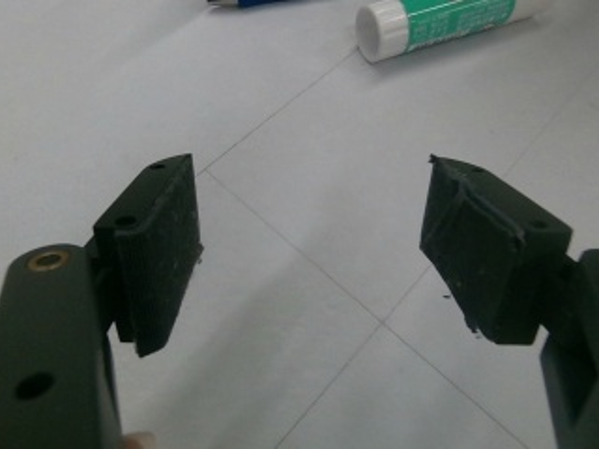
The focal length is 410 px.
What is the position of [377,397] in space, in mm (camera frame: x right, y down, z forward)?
(24, 55, 129)

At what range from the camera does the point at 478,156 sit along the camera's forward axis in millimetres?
172

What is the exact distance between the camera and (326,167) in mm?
169

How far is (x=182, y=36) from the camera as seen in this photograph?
20.6cm

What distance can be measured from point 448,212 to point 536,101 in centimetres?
12.4

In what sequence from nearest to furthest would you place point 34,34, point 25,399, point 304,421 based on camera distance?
1. point 25,399
2. point 304,421
3. point 34,34

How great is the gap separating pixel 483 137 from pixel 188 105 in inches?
5.17

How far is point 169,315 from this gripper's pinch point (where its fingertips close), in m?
0.043

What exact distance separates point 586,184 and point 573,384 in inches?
5.03

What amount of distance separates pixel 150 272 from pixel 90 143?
0.126 metres

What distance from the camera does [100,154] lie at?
0.171 metres

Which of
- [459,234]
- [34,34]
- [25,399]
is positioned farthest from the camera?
[34,34]

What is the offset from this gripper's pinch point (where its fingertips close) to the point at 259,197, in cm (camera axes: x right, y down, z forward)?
(-1.7, -0.6, 5.5)

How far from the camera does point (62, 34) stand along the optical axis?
0.676ft

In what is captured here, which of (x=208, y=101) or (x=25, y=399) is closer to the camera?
(x=25, y=399)

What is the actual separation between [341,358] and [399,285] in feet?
0.109

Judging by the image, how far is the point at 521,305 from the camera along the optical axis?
0.082 metres

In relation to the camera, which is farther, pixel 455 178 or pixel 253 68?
pixel 253 68

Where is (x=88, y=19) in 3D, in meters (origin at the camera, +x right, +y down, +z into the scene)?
(-0.113, -0.110, 0.212)

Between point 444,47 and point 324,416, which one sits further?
point 444,47

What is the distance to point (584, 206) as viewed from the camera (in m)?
0.161

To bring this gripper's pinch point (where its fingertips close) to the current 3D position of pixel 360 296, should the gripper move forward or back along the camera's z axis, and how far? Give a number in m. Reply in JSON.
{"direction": "forward", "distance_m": 0.036}

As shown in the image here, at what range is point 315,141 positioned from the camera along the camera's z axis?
176 mm

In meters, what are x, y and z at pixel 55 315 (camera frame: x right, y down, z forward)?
(-0.037, 0.014, 0.060)

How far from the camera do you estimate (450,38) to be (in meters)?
0.197

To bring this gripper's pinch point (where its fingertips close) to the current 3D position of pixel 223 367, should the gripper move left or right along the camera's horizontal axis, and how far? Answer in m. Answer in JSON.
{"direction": "left", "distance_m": 0.026}

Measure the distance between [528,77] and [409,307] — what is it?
13.1cm
